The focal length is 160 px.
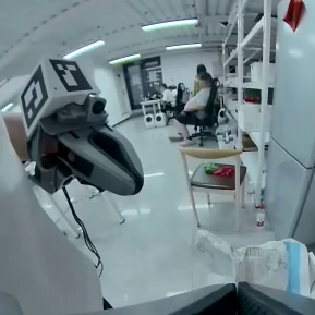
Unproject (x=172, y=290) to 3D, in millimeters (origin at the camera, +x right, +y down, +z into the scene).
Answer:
(23, 861, 909)

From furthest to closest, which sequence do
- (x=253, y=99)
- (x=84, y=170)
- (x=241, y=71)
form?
(x=253, y=99) > (x=241, y=71) > (x=84, y=170)

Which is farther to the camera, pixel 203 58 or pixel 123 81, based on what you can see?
pixel 123 81

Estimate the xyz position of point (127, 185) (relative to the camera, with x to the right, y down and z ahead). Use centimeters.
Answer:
(-3.5, 3.2, 20.4)

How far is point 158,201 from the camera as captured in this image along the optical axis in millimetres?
1892

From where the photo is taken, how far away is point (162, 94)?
5.978 metres

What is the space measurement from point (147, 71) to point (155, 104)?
63.74 inches

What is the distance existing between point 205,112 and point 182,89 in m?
3.130

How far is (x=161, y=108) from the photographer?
223.98 inches

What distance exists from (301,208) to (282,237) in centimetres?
34.3

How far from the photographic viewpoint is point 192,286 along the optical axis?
2.902ft

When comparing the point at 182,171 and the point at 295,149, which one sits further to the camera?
the point at 182,171

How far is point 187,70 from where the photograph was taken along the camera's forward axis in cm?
581.6

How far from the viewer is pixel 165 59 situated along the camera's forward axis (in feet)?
19.386

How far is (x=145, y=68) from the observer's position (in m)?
6.377

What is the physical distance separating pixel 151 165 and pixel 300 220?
2401mm

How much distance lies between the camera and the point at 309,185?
59.5 centimetres
